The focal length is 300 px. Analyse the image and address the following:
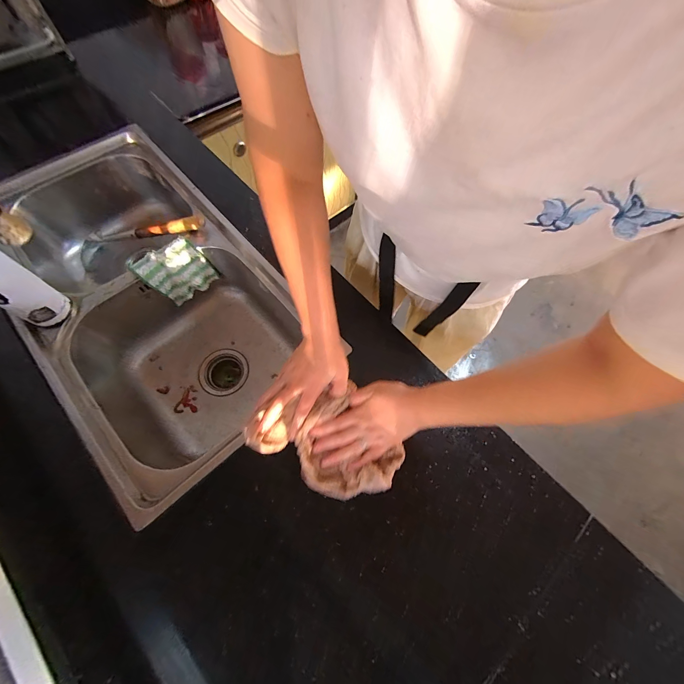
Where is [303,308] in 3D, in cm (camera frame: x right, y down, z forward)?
(-5.5, -4.8, 42.8)

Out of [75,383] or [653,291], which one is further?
[75,383]

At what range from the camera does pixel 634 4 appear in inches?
4.53

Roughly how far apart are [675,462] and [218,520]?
1.725 m

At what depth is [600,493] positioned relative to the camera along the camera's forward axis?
127.9cm

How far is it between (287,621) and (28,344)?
56.1 centimetres

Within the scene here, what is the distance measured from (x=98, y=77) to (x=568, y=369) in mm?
1335

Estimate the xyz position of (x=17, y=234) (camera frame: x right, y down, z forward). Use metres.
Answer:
(-0.300, -0.099, 0.275)

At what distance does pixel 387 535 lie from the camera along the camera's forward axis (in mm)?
411

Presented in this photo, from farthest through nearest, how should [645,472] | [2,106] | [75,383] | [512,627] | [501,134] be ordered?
1. [645,472]
2. [2,106]
3. [75,383]
4. [512,627]
5. [501,134]

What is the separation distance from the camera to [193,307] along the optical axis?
2.245 feet

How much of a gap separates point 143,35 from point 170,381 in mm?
1158

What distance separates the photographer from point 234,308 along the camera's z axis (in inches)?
28.04

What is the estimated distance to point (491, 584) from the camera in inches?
15.50

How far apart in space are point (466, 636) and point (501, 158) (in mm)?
518

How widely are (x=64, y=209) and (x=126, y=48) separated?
0.688m

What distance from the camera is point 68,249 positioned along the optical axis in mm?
703

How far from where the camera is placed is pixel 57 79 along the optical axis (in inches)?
30.52

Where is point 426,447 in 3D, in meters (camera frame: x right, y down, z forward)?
(0.128, 0.160, 0.453)

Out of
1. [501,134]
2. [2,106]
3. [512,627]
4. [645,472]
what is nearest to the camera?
[501,134]

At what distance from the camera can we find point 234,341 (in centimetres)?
70.0

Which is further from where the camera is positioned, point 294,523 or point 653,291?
point 294,523

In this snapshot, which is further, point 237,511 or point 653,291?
point 237,511
